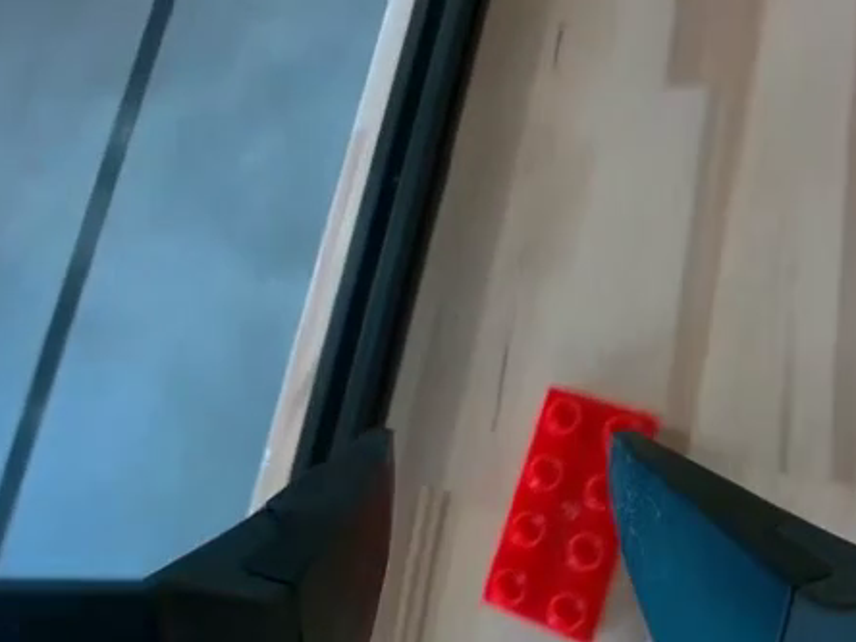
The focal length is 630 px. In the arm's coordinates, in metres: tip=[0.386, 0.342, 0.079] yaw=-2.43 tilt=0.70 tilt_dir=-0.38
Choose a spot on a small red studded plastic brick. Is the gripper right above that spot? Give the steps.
Small red studded plastic brick: pixel (563, 519)
Where the gripper would land: (581, 481)
Offset right in the picture: about -0.005 m
Offset up in the picture: about -0.010 m
Picture right, in the arm's axes = (cos(yaw), sin(yaw)) = (cos(-2.43), sin(-2.43)) = (-0.757, -0.653)
Picture up, in the arm's axes = (-sin(yaw), cos(yaw)) = (0.653, -0.757)
Move = offset right * picture right + offset up * picture up = -0.005 * (-0.757, -0.653) + (-0.010) * (0.653, -0.757) = (-0.003, 0.011) m
New position = tip + move = (0.386, 0.342) + (-0.003, 0.011) = (0.383, 0.353) m
Distance to move = sqrt((-0.003)^2 + 0.011^2) = 0.011 m
Lined up (within 0.02 m)? 0.011 < 0.02, so yes
